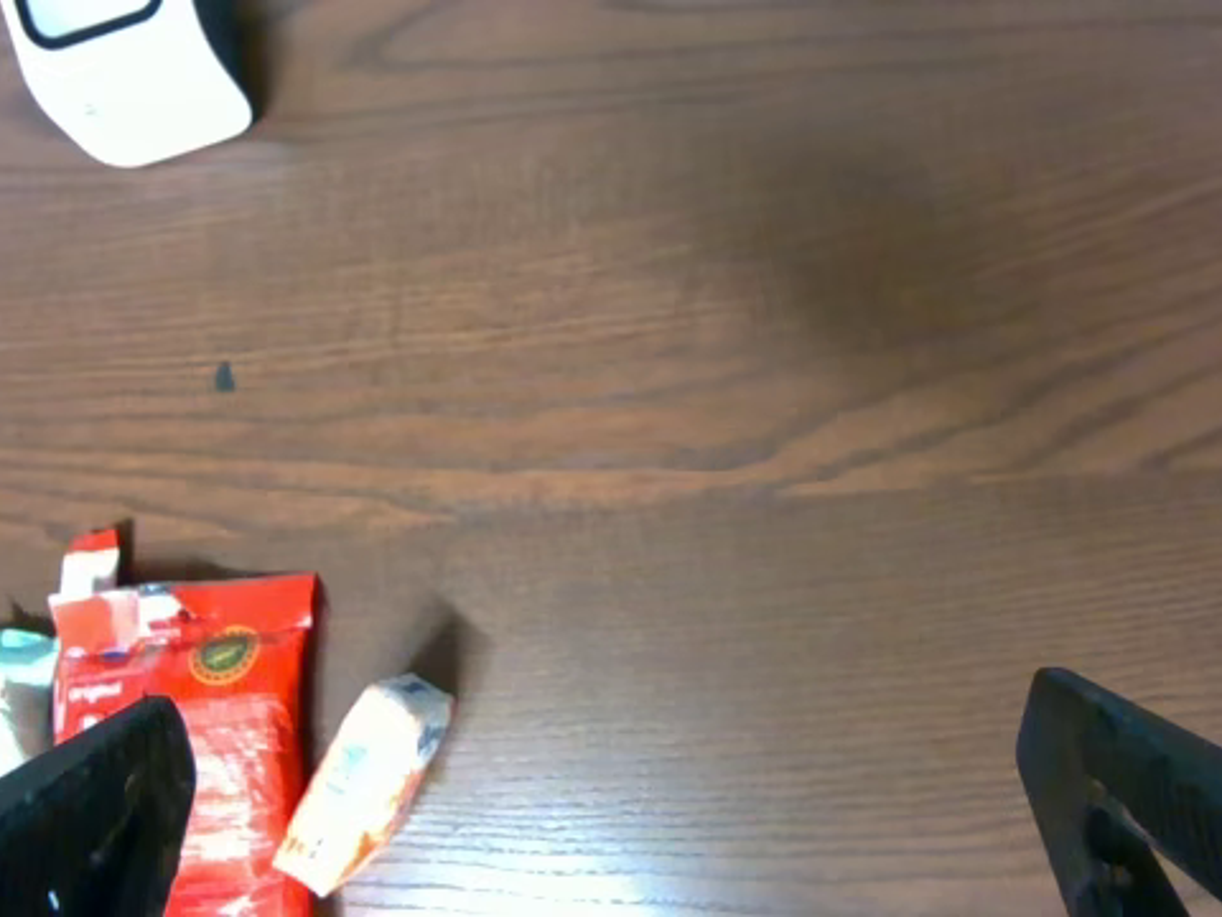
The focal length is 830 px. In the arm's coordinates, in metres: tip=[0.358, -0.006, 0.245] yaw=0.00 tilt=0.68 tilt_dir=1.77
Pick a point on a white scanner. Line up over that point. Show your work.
White scanner: pixel (123, 75)
Where the gripper would land: (685, 686)
Error right in the image ~ -0.248 m
Error up in the image ~ 0.268 m
Image right, in the arm's axes = (cos(yaw), sin(yaw)) = (cos(0.00), sin(0.00)) = (1.000, 0.000)
Image up, in the arm's axes = (-sin(yaw), cos(yaw)) = (0.000, 1.000)
Move = error right * image right + error up * image up = -0.248 * (1.000, 0.000) + 0.268 * (0.000, 1.000) = (-0.248, 0.268) m
Goal = tip + move = (0.358, -0.006) + (-0.248, 0.268) = (0.110, 0.262) m
Length of the move = sqrt((-0.248)**2 + 0.268**2) = 0.365 m
Lined up before moving (within 0.02 m)? 0.365 >= 0.02, so no
